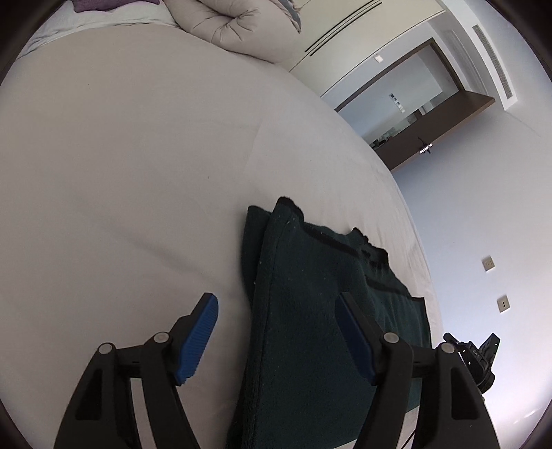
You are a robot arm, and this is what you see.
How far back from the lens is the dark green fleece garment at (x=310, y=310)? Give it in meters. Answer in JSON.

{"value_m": 0.171}

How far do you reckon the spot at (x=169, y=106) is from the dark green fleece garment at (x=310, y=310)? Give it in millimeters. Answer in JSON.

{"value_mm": 275}

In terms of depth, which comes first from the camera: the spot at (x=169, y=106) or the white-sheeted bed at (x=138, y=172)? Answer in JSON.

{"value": "white-sheeted bed at (x=138, y=172)"}

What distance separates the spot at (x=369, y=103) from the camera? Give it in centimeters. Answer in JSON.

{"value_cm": 220.7}

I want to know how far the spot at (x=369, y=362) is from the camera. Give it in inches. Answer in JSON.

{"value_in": 2.5}

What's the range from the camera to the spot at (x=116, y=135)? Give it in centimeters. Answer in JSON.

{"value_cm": 13.9}

